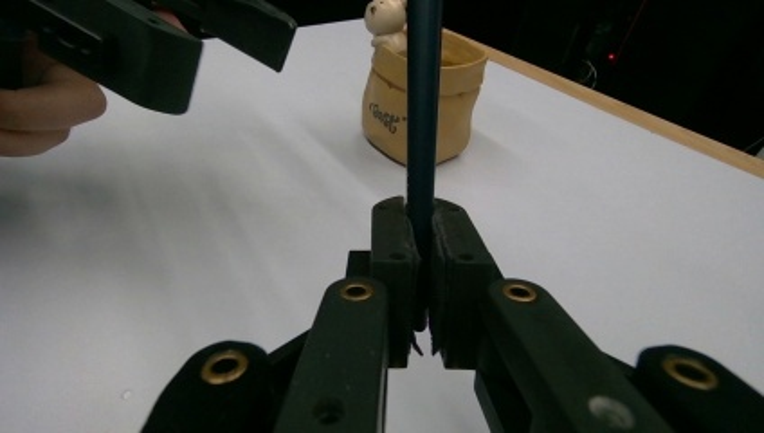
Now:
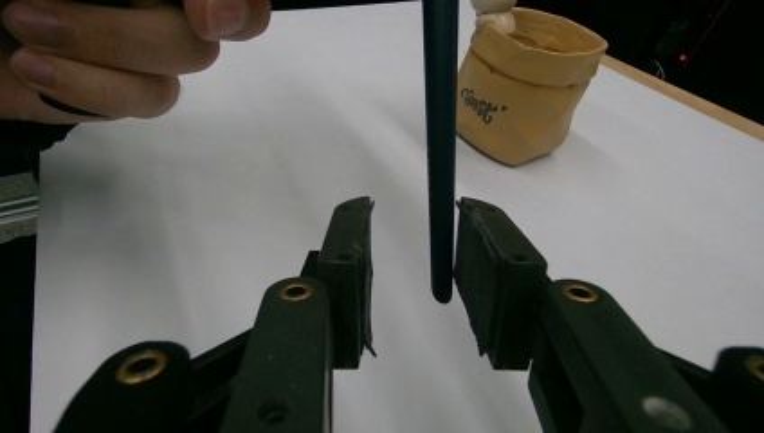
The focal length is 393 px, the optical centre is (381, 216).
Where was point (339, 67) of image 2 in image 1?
[263, 90]
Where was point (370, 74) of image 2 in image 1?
[293, 95]
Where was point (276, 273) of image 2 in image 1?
[192, 289]
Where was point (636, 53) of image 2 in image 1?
[569, 54]
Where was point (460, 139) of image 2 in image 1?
[374, 149]
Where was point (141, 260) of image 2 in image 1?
[56, 290]
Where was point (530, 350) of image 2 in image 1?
on the gripper
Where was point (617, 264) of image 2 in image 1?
[511, 249]
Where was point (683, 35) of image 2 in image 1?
[608, 36]
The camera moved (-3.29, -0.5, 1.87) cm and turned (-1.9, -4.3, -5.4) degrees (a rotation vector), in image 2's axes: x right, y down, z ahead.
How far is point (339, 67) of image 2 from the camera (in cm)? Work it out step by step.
Same point in image 1: (263, 90)
Lens distortion: small
With the camera's turn undone = (263, 90) rotated by (1.9, 4.3, 5.4) degrees = (306, 69)
Shift in x = 306 - 339 = -33 px
Pixels from centre = 306 - 381 = -75 px
Depth = (focal length * move right - pixels from centre * move ahead) / shift = (393 * (-3.29) - (-75) * 1.87) / (-33) = (-1292.97 - (-140.25)) / (-33) = -1152.72 / (-33) = 34.9 cm
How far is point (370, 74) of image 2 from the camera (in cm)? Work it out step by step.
Same point in image 1: (293, 95)
Lens distortion: small
With the camera's turn undone = (293, 95) rotated by (1.9, 4.3, 5.4) degrees = (335, 76)
Shift in x = 335 - 370 = -35 px
Pixels from centre = 335 - 381 = -46 px
Depth = (focal length * move right - pixels from centre * move ahead) / shift = (393 * (-3.29) - (-46) * 1.87) / (-35) = (-1292.97 - (-86.02)) / (-35) = -1206.95 / (-35) = 34.5 cm
